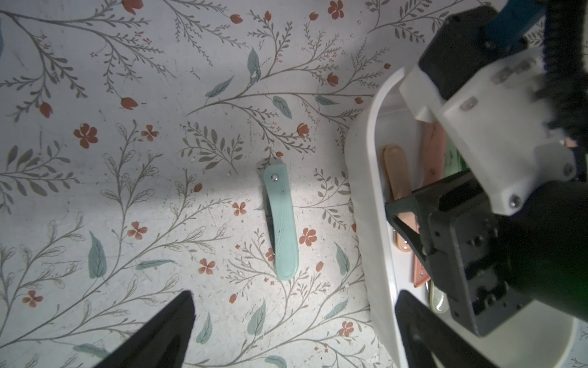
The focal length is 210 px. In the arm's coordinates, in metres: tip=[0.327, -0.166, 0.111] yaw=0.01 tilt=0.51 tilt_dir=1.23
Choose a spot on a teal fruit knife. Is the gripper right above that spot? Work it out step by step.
Teal fruit knife: pixel (278, 200)
Going straight down, the gripper lands at: (275, 246)
Error right in the image ≈ 0.003 m
Error up in the image ≈ 0.038 m
Image right, in the arm's axes = (cos(yaw), sin(yaw)) = (cos(0.01), sin(0.01)) = (1.000, 0.010)
Image up, in the arm's axes = (-sin(yaw), cos(yaw)) = (-0.010, 1.000)
Move = error right · image right + error up · image up = 0.003 · (1.000, 0.010) + 0.038 · (-0.010, 1.000) = (0.003, 0.038) m
Target = tip + move = (0.327, -0.166) + (0.003, 0.038) = (0.330, -0.128) m
Distance to move = √(0.003² + 0.038²) = 0.038 m
Lined up (within 0.02 m)? 0.038 ≥ 0.02, so no
